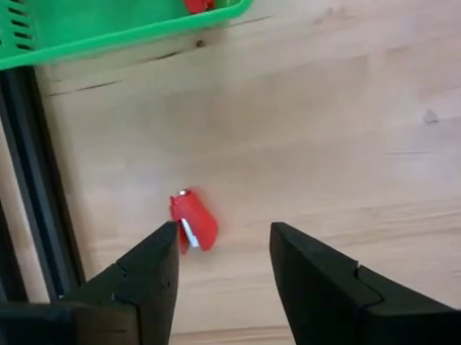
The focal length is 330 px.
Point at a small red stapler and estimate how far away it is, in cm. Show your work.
Location: (194, 220)
Edge pixels: (185, 189), (203, 250)
Size in the image = √((203 - 185)² + (250 - 189)²) = 64 px
Physical size ≈ 4.1 cm
Depth = focal length × physical size / size in the image = 330 × 4.1 / 64 = 21.1 cm
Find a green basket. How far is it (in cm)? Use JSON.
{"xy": [91, 24], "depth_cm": 20.9}
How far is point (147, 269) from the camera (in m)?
0.072
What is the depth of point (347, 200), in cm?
20.3
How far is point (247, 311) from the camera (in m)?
0.230
